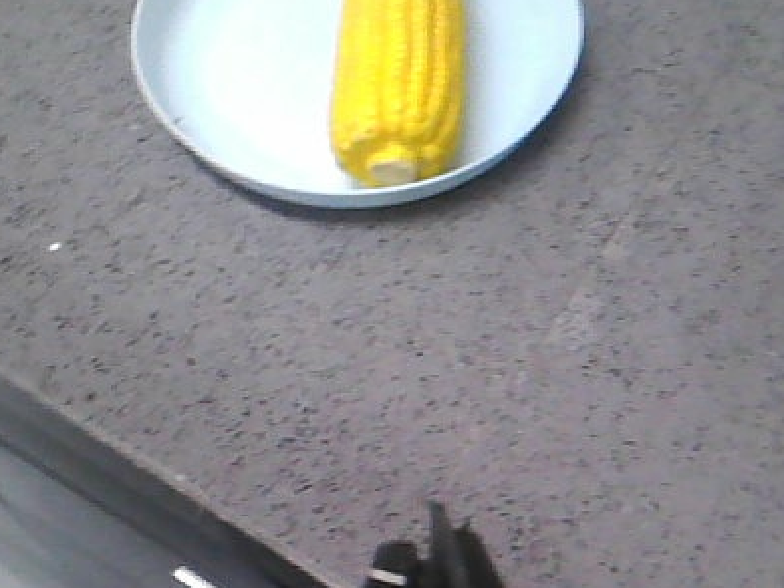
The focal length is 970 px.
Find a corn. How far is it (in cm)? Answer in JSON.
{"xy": [403, 32], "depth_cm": 36.4}
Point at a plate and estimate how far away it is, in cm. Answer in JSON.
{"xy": [235, 22], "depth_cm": 42.9}
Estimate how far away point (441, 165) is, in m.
0.369
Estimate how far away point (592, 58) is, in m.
0.427
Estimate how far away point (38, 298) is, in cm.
36.0
